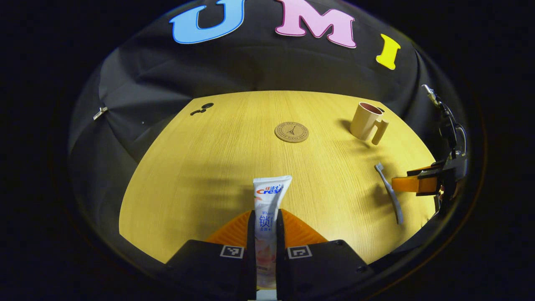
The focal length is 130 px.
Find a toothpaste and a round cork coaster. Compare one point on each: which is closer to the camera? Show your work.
Toothpaste: pixel (270, 186), depth ≈ 14.0 cm
Round cork coaster: pixel (290, 131), depth ≈ 35.2 cm
Comparison: 14.0 < 35.2
Closer to the camera: toothpaste
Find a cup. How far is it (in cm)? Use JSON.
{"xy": [368, 119], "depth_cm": 27.5}
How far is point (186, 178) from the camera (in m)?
0.247
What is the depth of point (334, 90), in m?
0.514
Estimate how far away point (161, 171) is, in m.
0.255
